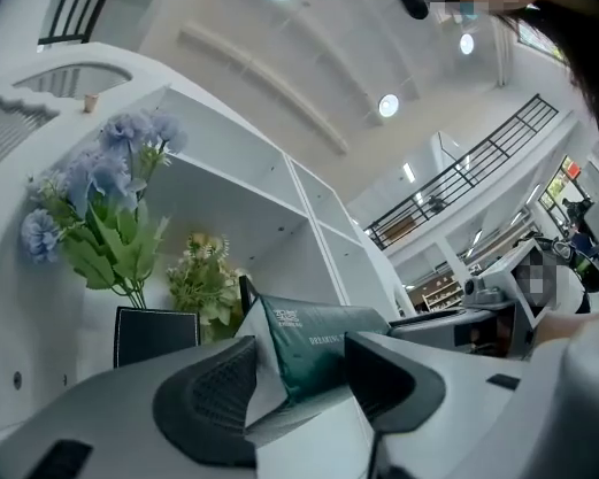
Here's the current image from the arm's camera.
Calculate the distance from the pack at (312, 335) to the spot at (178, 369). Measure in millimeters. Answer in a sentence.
The 3D distance between the pack at (312, 335) and the spot at (178, 369) comes to 69 millimeters.
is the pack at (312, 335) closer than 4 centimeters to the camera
No
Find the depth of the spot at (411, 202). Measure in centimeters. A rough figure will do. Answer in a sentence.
In this image, the depth of the spot at (411, 202) is roughly 412 centimeters.
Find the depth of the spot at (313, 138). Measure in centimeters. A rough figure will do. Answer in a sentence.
The spot at (313, 138) sits 426 centimeters from the camera.
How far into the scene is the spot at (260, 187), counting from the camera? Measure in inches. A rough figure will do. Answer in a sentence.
The spot at (260, 187) is at a depth of 23 inches.
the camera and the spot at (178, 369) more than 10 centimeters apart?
No
